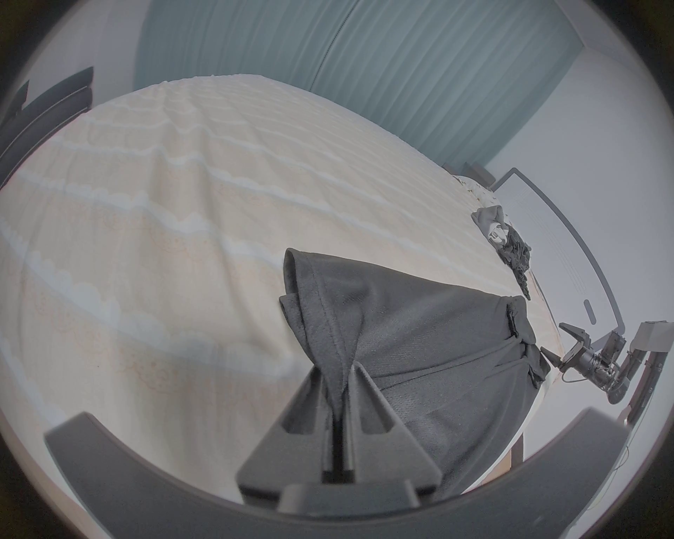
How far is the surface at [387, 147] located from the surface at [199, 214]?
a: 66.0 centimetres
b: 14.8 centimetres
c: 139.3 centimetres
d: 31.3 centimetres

a

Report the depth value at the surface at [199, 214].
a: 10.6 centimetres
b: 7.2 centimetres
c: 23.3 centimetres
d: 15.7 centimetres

a

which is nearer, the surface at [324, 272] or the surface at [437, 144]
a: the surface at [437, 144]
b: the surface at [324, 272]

b

